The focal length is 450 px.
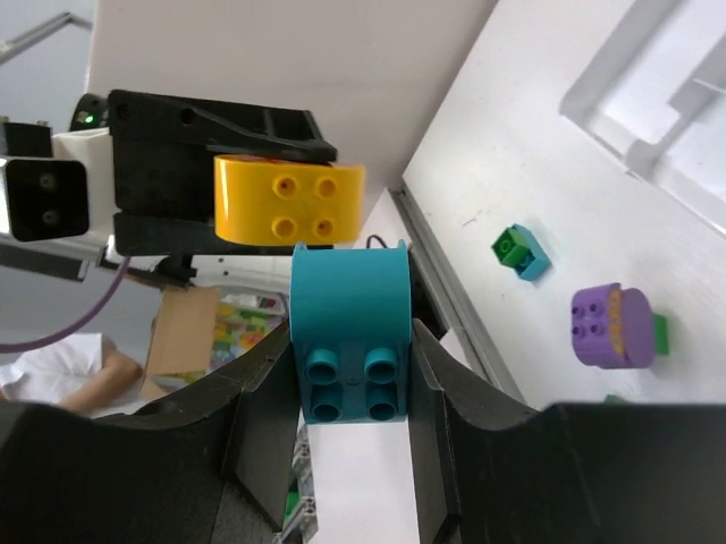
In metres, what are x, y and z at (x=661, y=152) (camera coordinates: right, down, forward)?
(0.258, -0.104, 0.394)

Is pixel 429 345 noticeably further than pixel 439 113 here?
No

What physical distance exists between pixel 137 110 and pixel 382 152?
2.193 ft

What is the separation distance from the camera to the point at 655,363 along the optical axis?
0.360 metres

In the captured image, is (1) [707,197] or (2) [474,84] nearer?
(1) [707,197]

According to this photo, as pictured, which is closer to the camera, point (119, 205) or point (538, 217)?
point (119, 205)

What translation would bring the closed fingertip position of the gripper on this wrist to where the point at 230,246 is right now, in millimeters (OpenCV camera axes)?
(-67, -31, 79)

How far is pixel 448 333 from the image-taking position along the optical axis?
0.601m

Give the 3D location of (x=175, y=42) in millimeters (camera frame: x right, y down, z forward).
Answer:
(-302, -346, 673)

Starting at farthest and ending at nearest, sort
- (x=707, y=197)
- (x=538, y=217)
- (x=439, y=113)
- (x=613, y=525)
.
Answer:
(x=439, y=113) > (x=538, y=217) > (x=707, y=197) > (x=613, y=525)

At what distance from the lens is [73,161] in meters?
0.231

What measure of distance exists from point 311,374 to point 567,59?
0.562 meters

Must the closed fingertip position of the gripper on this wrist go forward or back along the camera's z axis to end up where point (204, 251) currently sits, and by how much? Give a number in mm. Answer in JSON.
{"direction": "forward", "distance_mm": 78}

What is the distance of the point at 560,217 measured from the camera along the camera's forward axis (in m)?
0.486

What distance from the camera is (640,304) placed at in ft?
1.132

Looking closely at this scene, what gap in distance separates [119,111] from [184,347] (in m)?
0.697

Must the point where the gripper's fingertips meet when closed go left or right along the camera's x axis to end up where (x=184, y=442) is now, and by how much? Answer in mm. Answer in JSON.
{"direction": "left", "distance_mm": 17}

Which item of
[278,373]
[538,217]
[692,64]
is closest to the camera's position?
[278,373]

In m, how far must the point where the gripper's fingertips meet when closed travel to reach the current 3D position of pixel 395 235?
0.676

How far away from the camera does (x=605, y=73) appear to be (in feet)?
1.494

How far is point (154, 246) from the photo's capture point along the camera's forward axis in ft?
0.750

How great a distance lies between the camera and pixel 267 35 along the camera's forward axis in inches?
27.23

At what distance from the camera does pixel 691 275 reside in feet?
1.149

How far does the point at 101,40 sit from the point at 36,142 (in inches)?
22.24

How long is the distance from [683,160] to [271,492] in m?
0.424

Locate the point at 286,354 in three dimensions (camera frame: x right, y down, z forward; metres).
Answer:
(-0.022, 0.021, 0.111)

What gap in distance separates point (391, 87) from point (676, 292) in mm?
582
